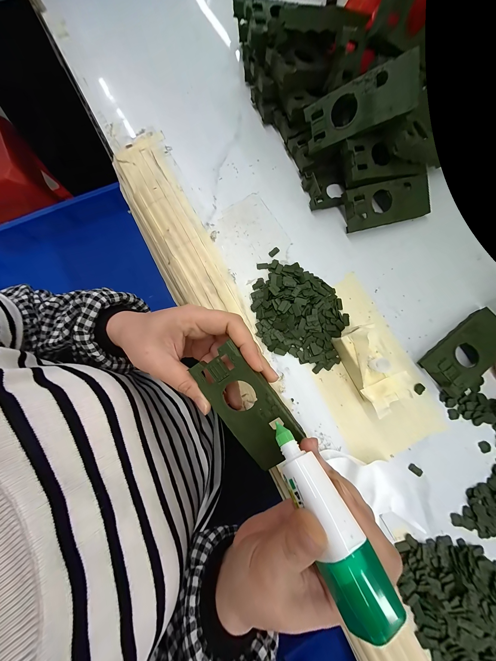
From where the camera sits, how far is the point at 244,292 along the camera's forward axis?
26.7 centimetres

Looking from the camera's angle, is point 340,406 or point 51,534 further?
point 340,406

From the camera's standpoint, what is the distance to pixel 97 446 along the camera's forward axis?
0.166 metres

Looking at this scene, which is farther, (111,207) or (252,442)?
(111,207)

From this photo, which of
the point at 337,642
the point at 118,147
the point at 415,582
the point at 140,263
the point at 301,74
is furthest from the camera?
the point at 140,263

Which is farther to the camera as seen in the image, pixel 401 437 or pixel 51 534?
pixel 401 437

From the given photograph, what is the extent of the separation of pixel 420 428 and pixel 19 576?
1.098ft

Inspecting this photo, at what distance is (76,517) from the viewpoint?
5.43 inches

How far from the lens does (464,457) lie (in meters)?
0.233

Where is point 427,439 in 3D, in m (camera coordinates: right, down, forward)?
(0.197, 0.119, 0.237)

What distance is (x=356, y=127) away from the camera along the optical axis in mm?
234

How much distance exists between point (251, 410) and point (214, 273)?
17.1 centimetres

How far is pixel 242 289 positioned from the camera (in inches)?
10.55

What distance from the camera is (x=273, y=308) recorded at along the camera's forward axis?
0.251m

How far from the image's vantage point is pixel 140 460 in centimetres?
19.0

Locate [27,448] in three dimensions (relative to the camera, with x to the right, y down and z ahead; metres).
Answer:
(-0.139, 0.074, 0.135)

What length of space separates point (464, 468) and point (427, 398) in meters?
0.079

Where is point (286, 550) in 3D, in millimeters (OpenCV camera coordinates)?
(21, 118, 116)

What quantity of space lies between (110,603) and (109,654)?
2.2 cm

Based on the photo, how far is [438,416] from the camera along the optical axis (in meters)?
0.239

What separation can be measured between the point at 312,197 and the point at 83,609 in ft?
1.316

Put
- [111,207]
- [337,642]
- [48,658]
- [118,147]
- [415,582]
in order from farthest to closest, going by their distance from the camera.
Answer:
[111,207], [337,642], [118,147], [415,582], [48,658]

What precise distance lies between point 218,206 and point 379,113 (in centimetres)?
19.6
